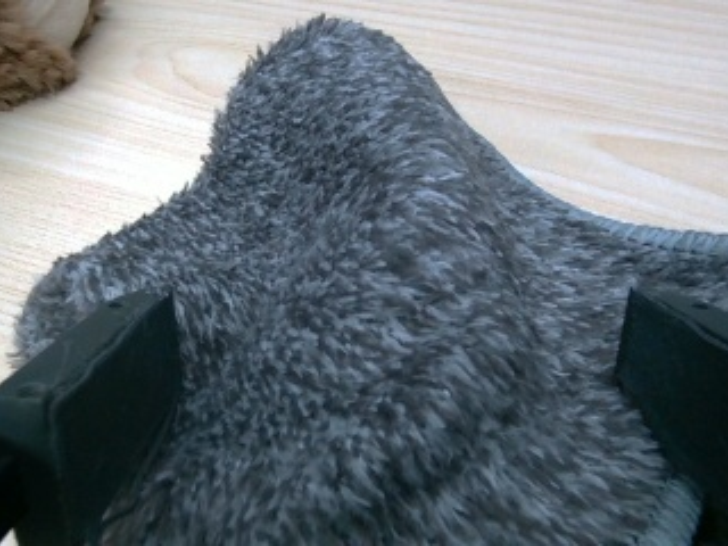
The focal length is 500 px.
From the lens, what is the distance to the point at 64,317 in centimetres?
8.5

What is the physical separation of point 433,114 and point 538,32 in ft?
0.417

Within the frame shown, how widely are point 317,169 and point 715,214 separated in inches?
4.55

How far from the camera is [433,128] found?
9.2 cm

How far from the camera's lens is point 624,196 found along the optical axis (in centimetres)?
14.4

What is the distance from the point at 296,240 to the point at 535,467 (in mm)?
57

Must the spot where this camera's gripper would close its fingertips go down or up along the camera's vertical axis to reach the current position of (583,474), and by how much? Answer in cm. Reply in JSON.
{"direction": "down", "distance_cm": 2.5}

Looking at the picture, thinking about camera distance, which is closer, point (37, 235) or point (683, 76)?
point (37, 235)

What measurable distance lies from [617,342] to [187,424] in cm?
7.5

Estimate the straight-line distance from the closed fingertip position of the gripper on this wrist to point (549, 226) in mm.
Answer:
44

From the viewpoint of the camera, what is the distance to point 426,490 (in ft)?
0.209

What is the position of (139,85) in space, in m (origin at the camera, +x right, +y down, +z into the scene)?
(-0.082, -0.069, 0.177)

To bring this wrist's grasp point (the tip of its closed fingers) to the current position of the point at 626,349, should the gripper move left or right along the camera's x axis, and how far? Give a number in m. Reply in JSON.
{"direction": "right", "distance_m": 0.038}

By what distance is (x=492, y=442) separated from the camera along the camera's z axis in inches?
2.73

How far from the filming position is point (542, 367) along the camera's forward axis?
8.0 centimetres

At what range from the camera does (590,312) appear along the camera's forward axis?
9.5 cm

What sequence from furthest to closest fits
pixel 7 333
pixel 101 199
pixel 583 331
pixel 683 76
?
1. pixel 683 76
2. pixel 101 199
3. pixel 7 333
4. pixel 583 331

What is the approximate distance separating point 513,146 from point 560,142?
1.6 cm

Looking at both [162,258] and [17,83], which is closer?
[162,258]

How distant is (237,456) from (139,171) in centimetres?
11.7

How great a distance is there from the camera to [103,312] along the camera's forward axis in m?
0.073

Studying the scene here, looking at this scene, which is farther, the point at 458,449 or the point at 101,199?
the point at 101,199

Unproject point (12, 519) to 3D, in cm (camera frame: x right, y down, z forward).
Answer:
(-3.9, 2.7, 5.3)

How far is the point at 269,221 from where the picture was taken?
0.344 feet

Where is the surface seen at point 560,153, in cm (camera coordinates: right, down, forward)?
(6.1, -3.7, 15.5)

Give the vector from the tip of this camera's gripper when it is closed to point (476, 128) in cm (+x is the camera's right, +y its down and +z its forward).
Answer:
(3.1, -5.4, 4.9)

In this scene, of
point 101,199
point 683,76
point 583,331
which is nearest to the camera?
point 583,331
